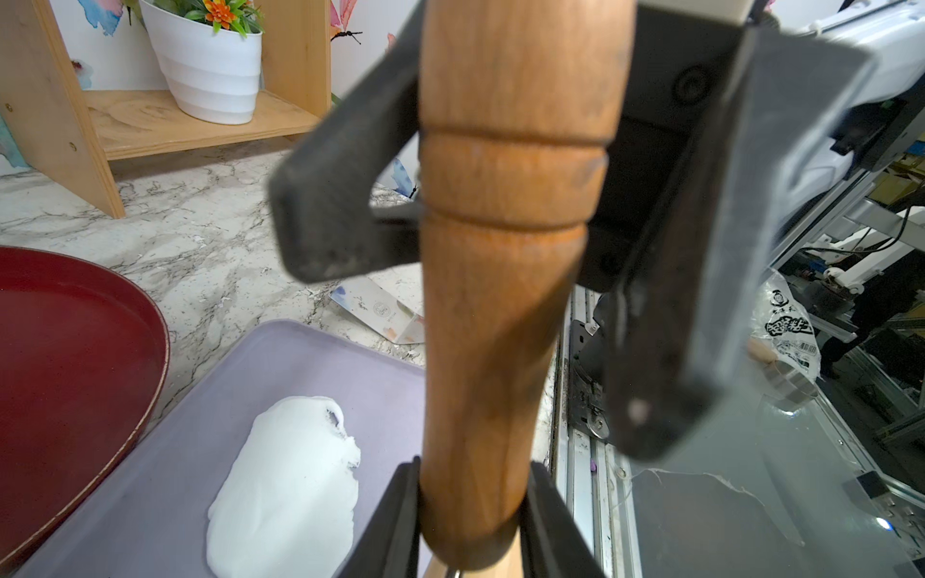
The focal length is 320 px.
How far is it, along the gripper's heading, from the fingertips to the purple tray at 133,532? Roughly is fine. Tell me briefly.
6 cm along the approach axis.
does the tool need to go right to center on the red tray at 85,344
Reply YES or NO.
NO
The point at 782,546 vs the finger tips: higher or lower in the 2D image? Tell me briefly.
In the 2D image, the point at 782,546 appears lower than the finger tips.
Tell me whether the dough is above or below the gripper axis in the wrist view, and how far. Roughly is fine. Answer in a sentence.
That's 16 cm down, gripper frame.
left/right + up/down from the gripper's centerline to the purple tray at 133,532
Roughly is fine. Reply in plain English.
22 cm to the left and 14 cm down in the tool frame.
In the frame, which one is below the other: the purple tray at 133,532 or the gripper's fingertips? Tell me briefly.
The purple tray at 133,532 appears below the gripper's fingertips in the frame.
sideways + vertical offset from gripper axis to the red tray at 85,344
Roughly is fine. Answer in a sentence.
To line the gripper up with the red tray at 85,344 in its own frame, it should move 33 cm to the left and 7 cm down.
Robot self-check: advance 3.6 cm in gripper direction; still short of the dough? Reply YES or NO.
YES
